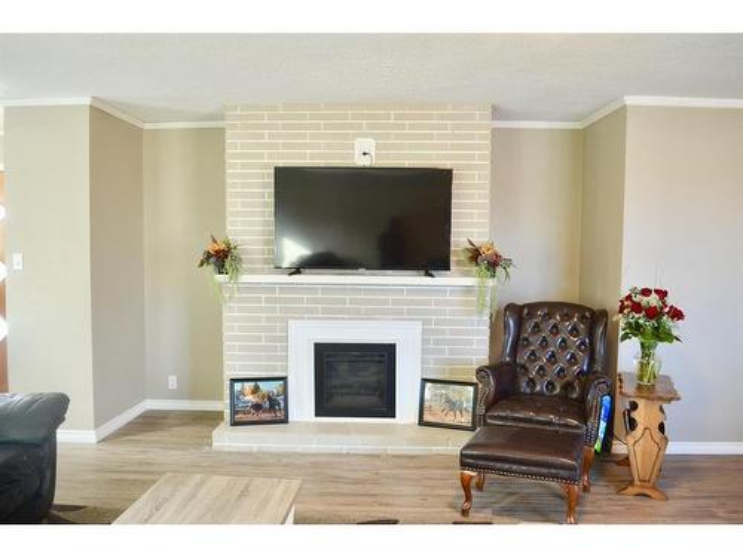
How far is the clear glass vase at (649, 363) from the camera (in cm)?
324.0
